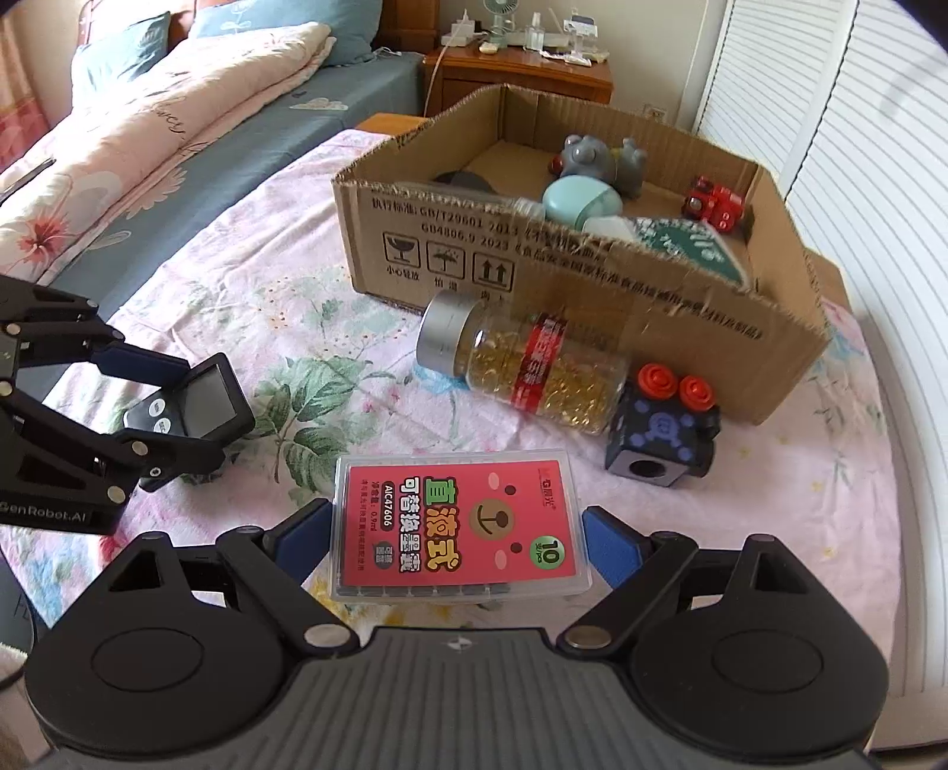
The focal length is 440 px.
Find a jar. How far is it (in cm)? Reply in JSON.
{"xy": [525, 362], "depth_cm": 18.0}
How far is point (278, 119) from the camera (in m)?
0.648
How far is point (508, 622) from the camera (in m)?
0.156
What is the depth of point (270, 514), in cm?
17.9
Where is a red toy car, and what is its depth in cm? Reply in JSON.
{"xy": [709, 201], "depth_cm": 27.6}
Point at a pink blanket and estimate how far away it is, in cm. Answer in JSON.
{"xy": [261, 289], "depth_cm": 25.3}
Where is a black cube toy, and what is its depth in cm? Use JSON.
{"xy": [666, 423], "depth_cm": 17.8}
